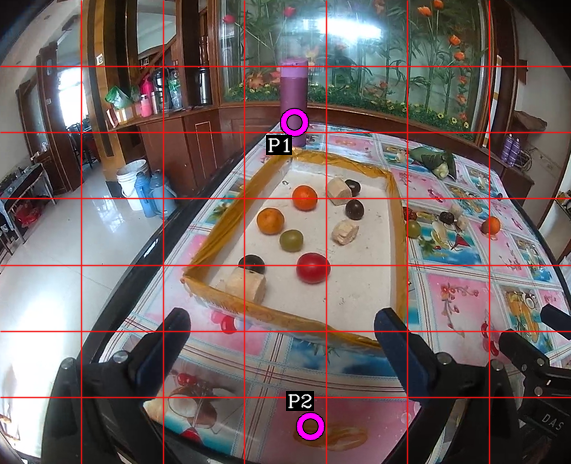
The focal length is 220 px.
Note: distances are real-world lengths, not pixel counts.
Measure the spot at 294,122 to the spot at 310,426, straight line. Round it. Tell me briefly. I'd say 53cm.
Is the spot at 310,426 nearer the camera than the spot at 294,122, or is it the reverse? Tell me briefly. It's the spot at 310,426.
